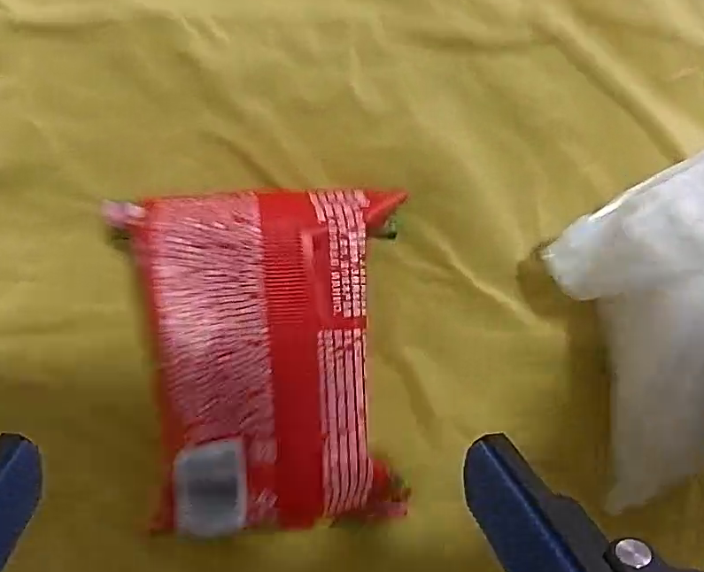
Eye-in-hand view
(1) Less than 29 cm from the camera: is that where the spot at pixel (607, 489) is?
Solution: yes
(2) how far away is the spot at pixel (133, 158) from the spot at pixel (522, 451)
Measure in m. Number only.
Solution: 0.158
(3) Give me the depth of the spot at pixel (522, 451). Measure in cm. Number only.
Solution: 17.7
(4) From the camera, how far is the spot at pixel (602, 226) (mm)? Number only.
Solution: 151
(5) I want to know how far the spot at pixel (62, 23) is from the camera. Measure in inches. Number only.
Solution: 5.4
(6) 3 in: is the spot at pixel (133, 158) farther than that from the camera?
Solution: yes
